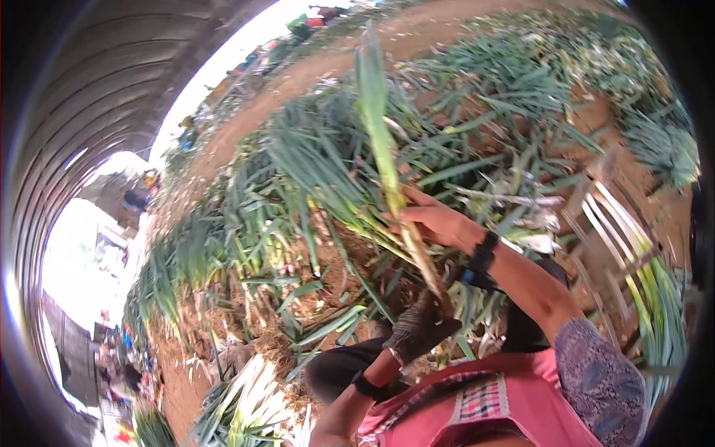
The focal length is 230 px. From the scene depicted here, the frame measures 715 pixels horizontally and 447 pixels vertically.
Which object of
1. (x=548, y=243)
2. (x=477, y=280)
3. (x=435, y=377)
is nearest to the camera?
(x=477, y=280)

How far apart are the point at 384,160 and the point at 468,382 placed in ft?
1.463

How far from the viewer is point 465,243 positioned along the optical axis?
0.323 m

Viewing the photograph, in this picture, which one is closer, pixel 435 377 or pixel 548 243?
pixel 435 377

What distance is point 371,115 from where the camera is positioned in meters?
0.417

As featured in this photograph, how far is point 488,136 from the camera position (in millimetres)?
898

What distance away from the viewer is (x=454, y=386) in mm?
333

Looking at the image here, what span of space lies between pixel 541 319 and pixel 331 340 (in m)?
0.799

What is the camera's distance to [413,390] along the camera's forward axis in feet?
1.188

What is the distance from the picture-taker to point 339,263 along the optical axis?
38.41 inches

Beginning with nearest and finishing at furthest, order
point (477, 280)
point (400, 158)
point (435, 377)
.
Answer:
1. point (477, 280)
2. point (435, 377)
3. point (400, 158)

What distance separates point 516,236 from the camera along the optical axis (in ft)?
2.038

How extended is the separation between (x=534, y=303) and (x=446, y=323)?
14.7cm

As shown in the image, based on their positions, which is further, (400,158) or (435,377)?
(400,158)

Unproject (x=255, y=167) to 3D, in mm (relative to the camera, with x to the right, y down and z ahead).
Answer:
(-612, -385, 1207)

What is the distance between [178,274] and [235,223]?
2.600 ft

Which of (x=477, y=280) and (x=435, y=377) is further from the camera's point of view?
(x=435, y=377)

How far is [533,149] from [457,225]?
81.7 cm

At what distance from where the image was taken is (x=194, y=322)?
1158mm

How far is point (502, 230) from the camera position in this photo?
2.108 ft

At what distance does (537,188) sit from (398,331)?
0.756 metres

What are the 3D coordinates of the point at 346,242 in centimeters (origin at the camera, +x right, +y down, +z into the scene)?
(-5.6, 4.0, 100.0)

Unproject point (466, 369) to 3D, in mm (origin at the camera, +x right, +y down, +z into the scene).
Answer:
(215, 275, 364)
